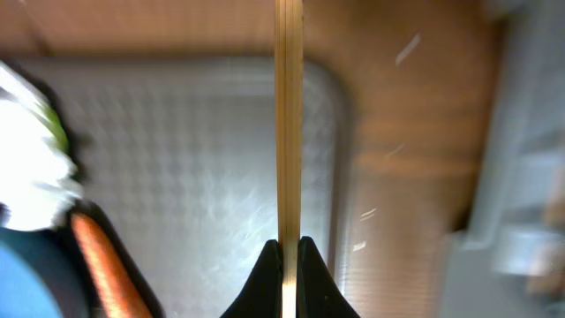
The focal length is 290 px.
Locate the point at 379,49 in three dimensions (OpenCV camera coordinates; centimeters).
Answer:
(6.8, -7.4, 19.6)

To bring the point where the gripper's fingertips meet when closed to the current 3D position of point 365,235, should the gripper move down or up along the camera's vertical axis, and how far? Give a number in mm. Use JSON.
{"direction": "down", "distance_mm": 27}

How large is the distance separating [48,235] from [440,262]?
0.33 metres

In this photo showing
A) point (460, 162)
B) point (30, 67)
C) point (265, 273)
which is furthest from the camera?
point (30, 67)

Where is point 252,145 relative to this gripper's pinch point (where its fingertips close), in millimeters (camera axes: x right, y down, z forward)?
(-21, -44, 125)

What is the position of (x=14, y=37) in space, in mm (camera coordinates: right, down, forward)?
(-209, -95, 224)

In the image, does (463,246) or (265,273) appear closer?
(265,273)

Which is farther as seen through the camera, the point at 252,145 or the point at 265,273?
the point at 252,145

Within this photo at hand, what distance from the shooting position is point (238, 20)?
20.2 cm

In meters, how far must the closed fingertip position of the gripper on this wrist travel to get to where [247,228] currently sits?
0.15

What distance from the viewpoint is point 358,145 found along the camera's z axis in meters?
0.21

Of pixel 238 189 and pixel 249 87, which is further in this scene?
pixel 238 189

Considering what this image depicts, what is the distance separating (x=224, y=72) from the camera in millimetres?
209

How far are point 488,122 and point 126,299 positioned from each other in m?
0.32

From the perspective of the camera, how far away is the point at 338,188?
8.73 inches

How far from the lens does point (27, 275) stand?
0.21 meters

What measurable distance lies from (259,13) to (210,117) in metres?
0.08

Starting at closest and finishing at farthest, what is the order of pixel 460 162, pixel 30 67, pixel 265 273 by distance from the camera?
1. pixel 265 273
2. pixel 460 162
3. pixel 30 67

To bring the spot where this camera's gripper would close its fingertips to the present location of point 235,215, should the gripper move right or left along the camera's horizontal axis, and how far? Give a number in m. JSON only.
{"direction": "left", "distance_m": 0.036}

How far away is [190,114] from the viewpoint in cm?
21.9

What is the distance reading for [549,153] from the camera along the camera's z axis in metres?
0.20

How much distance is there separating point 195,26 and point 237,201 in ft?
0.45

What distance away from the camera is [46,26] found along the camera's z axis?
219 millimetres

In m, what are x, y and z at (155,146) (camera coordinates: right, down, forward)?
(-0.099, -0.009, 0.228)

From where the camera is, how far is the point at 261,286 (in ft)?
0.21

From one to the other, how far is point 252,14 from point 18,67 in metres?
0.20

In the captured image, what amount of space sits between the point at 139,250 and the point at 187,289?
0.183ft
